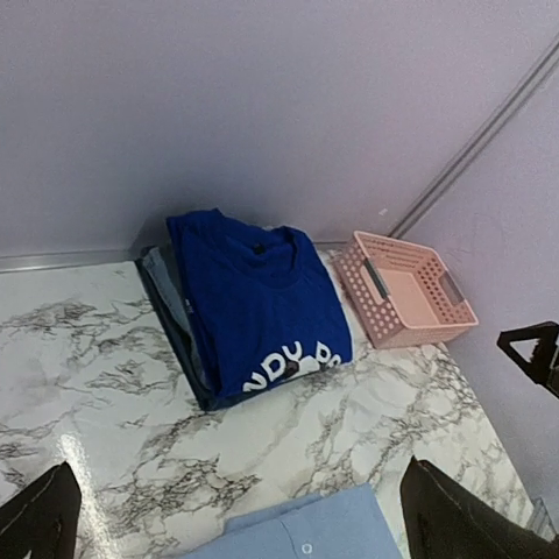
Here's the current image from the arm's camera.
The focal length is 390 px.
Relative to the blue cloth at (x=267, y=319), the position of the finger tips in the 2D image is lower.
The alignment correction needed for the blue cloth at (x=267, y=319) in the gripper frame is 3.3 centimeters to the right and 13.5 centimeters down.
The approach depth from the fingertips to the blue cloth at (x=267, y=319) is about 33.3 centimeters.
